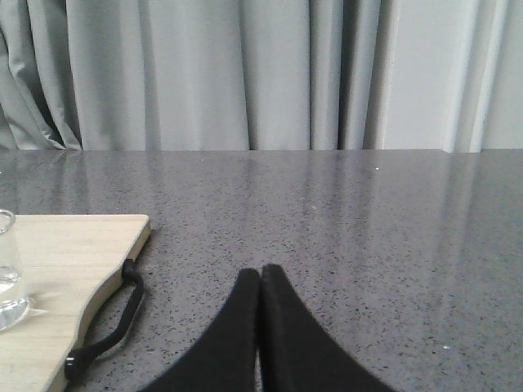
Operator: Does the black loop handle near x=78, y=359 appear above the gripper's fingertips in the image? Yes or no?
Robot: no
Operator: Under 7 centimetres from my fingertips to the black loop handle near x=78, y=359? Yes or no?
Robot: no
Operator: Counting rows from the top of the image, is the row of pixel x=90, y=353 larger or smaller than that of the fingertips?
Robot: larger
